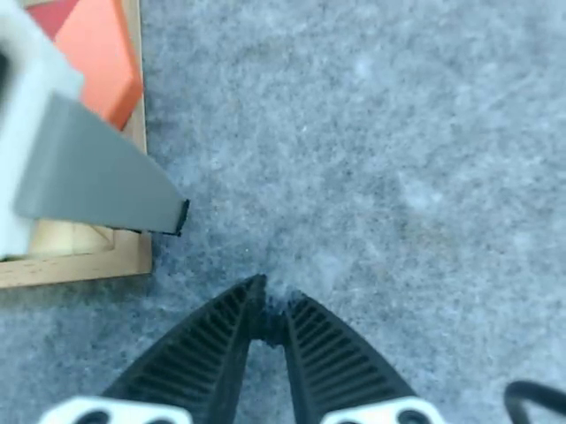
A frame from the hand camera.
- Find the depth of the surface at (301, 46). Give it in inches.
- Approximately 5.7 inches.
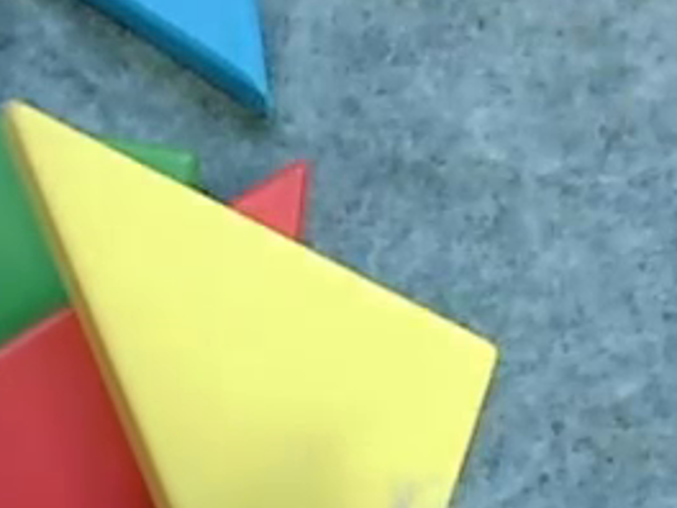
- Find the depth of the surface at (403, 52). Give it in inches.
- Approximately 7.1 inches.
